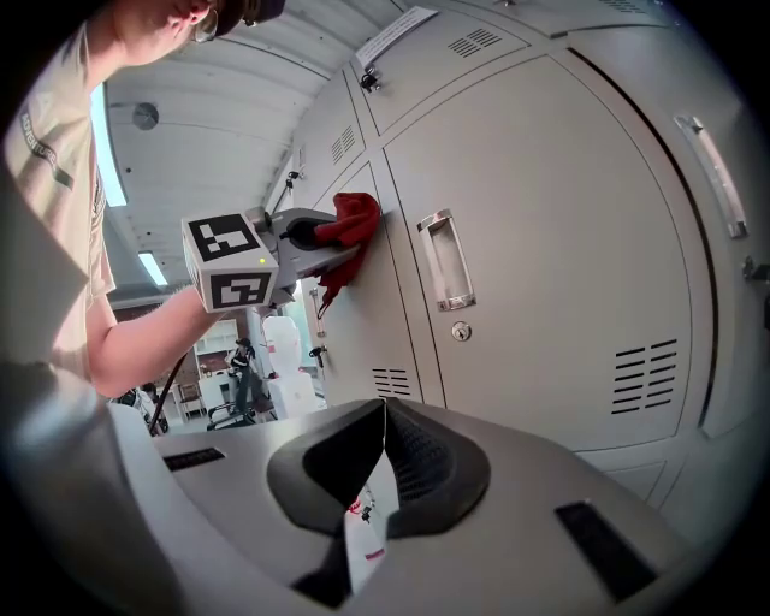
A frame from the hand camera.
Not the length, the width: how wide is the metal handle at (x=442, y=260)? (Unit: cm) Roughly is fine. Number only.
4

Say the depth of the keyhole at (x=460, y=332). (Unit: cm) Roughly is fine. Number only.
18

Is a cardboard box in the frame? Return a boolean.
false

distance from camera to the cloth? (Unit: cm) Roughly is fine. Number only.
20

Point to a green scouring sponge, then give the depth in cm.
not in the image

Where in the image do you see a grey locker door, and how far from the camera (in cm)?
(x=360, y=324), 29 centimeters

